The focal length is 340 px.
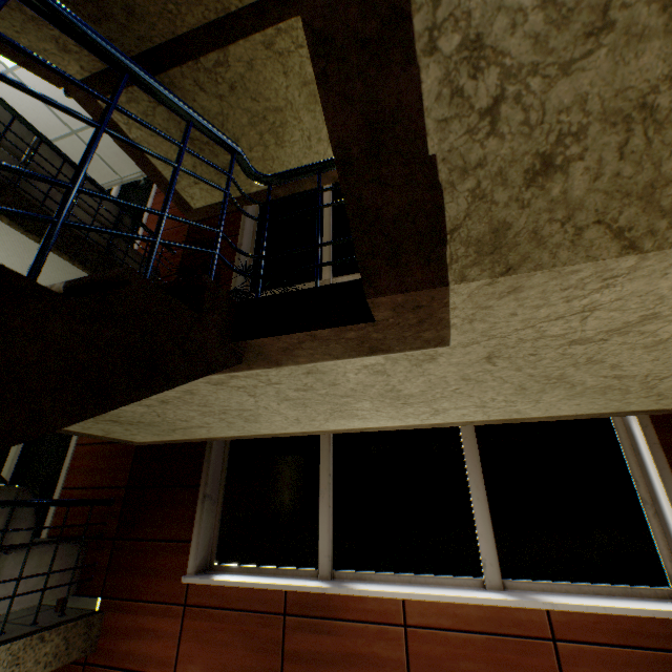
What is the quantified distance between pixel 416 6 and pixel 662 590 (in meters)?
3.63

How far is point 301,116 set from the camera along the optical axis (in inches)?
157

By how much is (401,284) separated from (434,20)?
60cm

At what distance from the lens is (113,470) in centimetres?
393

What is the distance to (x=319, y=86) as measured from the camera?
79cm

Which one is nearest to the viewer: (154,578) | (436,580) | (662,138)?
(662,138)

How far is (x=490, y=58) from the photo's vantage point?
28.4 inches

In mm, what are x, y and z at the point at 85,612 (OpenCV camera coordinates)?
(-2409, 2662, 3232)

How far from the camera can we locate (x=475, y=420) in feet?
9.16

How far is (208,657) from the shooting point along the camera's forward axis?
2.86 m

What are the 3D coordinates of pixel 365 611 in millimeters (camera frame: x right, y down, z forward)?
(237, 2184, 2662)

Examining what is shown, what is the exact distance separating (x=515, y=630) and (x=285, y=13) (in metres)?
5.42

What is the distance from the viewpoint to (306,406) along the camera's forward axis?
234cm

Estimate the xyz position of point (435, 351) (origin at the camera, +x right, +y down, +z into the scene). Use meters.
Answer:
(0.43, 0.07, 1.45)

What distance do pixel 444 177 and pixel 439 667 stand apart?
3207 millimetres

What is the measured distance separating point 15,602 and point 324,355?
3.78m

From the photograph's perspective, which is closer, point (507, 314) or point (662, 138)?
point (662, 138)

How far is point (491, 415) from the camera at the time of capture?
2.62 meters

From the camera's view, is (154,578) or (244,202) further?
(244,202)

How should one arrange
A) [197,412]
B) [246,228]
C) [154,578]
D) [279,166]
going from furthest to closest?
[246,228] > [279,166] > [154,578] > [197,412]

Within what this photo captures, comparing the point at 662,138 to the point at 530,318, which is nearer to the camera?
the point at 662,138

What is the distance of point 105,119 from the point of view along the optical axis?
104 cm

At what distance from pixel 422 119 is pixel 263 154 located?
4.25m
